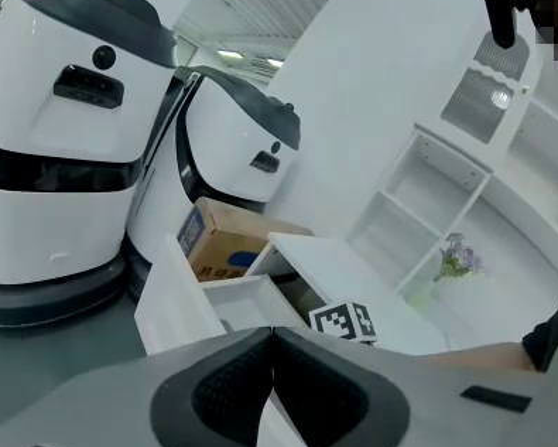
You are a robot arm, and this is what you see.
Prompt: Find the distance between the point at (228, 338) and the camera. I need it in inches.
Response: Looks like 3.6 in.

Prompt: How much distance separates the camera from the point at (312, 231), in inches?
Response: Somewhere near 43.9 in.

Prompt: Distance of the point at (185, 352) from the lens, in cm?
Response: Depth: 7.4 cm.

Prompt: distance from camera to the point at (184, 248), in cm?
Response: Approximately 60.4 cm.

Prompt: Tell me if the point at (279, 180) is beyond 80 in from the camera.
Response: no

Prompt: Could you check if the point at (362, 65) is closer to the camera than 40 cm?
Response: no

